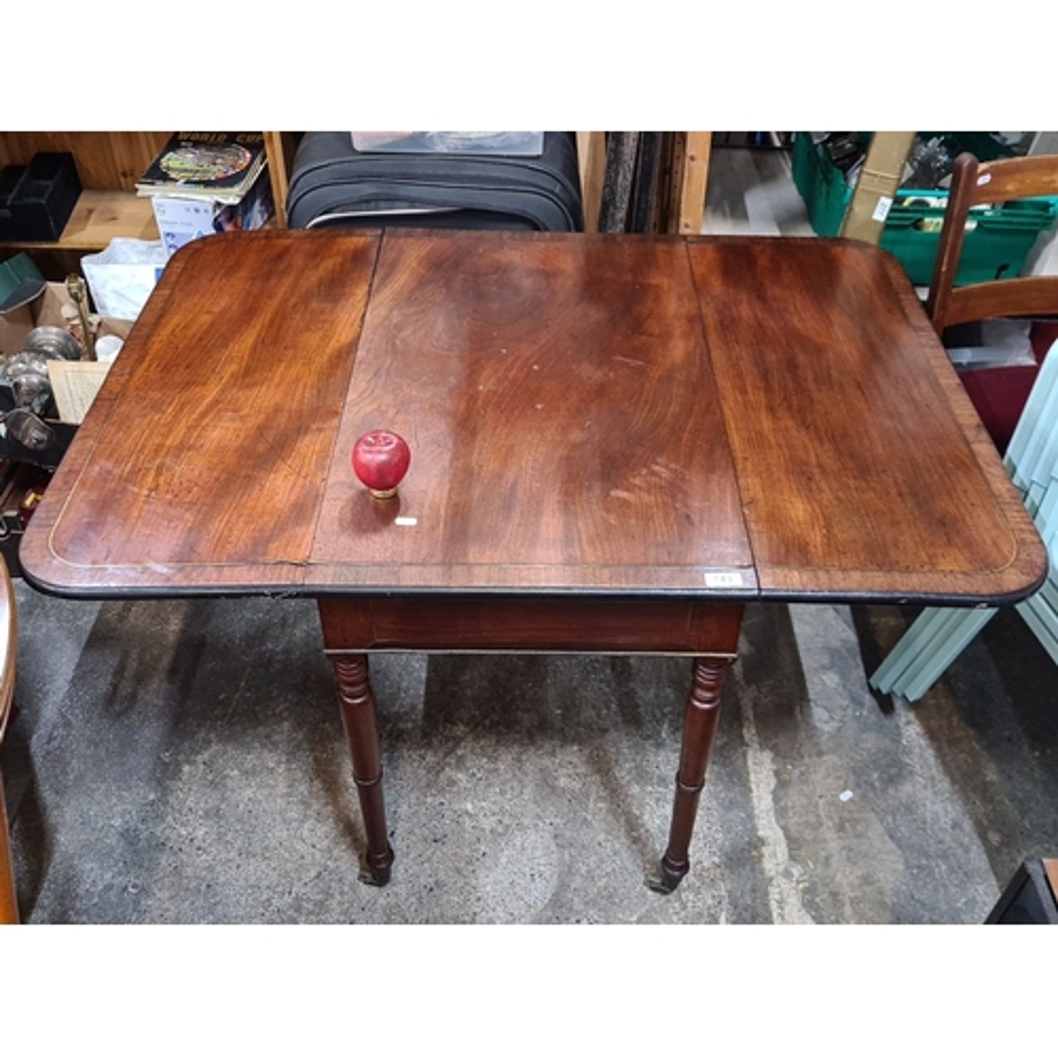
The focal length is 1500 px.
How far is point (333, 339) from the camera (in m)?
1.957
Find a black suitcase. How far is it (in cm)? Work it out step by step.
Pixel: (434, 187)
Edges: (290, 185), (578, 191)
Apparent size = √((578 − 290)² + (191 − 185)²) = 288 px
Actual size ≈ 45.5 cm
Depth = focal length × actual size / apparent size = 1500 × 45.5 / 288 = 237.0 cm
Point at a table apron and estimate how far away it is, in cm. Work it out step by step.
Pixel: (534, 627)
Edges: (322, 623), (737, 627)
Apparent size = √((737 − 322)² + (627 − 623)²) = 415 px
Actual size ≈ 47.6 cm
Depth = focal length × actual size / apparent size = 1500 × 47.6 / 415 = 172.0 cm
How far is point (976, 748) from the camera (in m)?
2.270
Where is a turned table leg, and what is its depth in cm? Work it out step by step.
Pixel: (692, 767)
Edges: (667, 891), (714, 659)
Apparent size = √((714 − 667)² + (891 − 659)²) = 237 px
Actual size ≈ 29.3 cm
Depth = focal length × actual size / apparent size = 1500 × 29.3 / 237 = 185.4 cm
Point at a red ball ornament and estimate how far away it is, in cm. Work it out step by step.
Pixel: (381, 462)
Edges: (379, 430), (381, 498)
Apparent size = √((381 − 379)² + (498 − 430)²) = 68 px
Actual size ≈ 7.6 cm
Depth = focal length × actual size / apparent size = 1500 × 7.6 / 68 = 167.6 cm
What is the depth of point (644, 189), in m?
2.754
